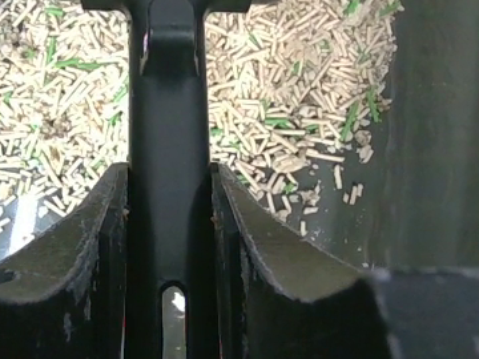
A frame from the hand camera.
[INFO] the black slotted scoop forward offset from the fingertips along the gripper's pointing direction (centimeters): 4.3
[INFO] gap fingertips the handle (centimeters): 2.3
